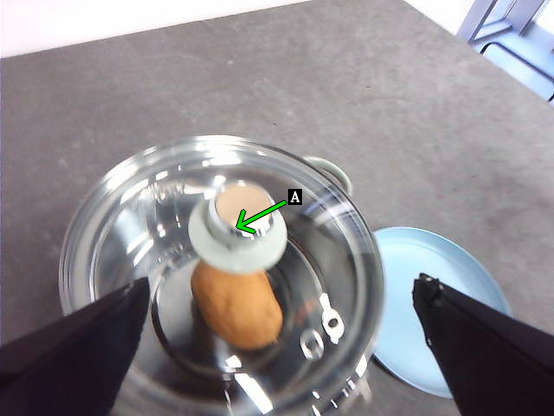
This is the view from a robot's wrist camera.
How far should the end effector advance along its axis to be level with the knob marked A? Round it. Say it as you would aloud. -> twelve centimetres
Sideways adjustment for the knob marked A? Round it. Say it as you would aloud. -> left three centimetres
